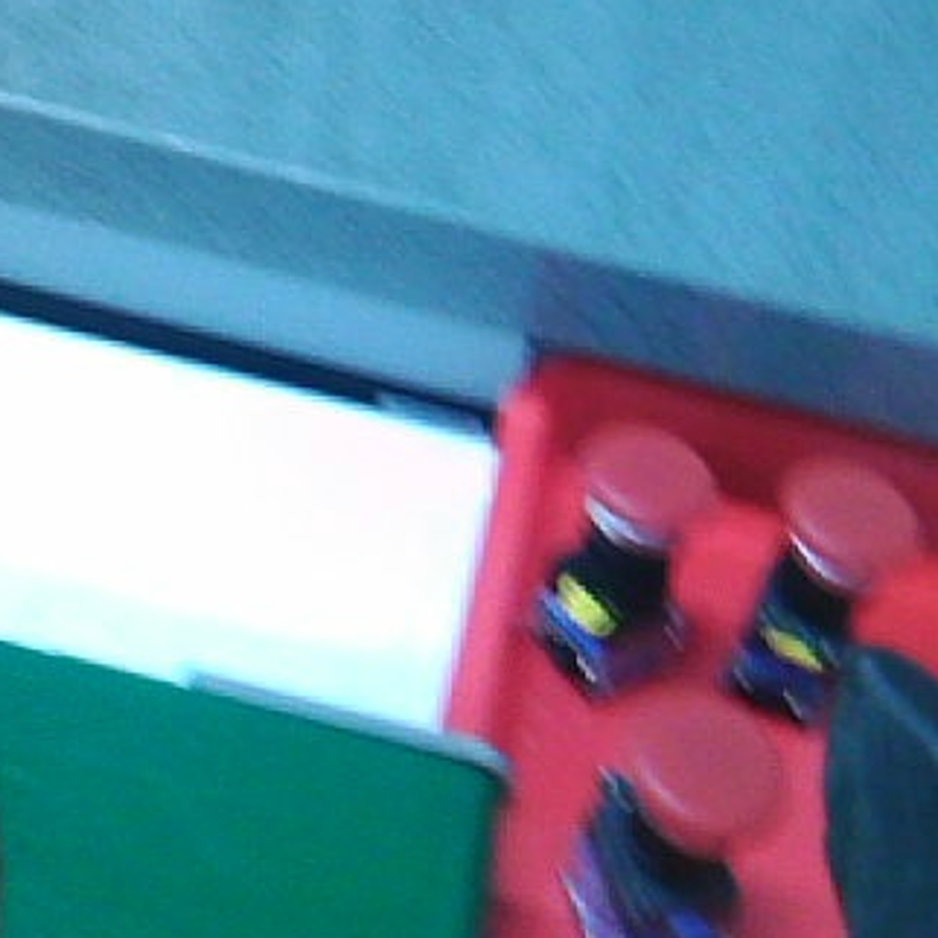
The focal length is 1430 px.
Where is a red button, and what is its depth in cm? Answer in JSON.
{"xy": [700, 753], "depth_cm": 33.4}
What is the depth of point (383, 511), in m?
0.480
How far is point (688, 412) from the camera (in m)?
0.477
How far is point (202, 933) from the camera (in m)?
0.293
